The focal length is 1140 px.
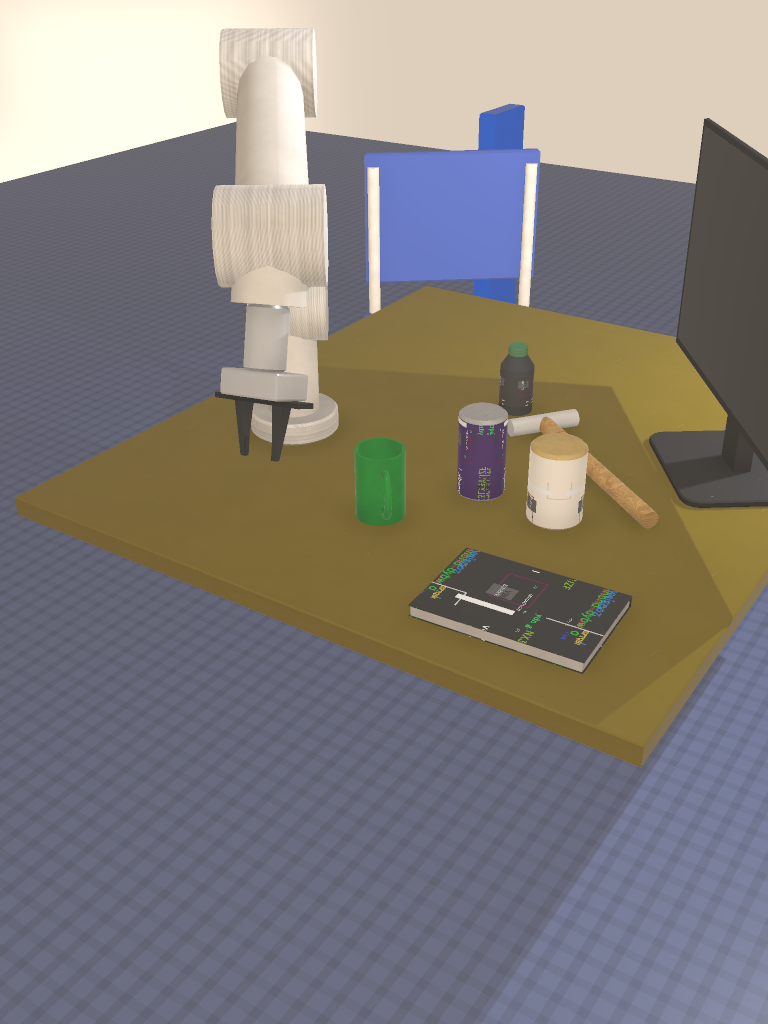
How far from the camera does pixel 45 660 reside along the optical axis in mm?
2383

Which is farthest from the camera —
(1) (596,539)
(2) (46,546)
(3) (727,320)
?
(2) (46,546)

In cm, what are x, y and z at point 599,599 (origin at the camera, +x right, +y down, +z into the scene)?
(25.0, 10.2, 131.9)

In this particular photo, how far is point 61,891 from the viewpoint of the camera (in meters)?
1.847

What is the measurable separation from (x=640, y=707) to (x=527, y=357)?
0.737m

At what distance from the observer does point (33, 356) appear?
12.650 feet

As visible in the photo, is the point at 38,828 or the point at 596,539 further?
the point at 38,828

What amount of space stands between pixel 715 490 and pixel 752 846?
0.717 m

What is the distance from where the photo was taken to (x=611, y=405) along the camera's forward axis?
1.824 meters

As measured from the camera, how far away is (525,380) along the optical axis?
5.789 ft

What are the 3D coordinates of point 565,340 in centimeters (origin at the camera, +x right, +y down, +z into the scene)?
(33.1, -31.3, 207.2)

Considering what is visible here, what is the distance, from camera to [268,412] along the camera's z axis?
1.728 meters

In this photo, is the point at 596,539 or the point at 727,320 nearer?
the point at 596,539

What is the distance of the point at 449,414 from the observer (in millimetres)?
1799

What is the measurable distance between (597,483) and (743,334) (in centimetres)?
27.6

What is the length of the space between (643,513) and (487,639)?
332 millimetres

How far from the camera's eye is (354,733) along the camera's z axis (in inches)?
85.65

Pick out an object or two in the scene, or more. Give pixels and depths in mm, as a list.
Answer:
- monitor [725,328]: 1586 mm
- book [522,608]: 1304 mm
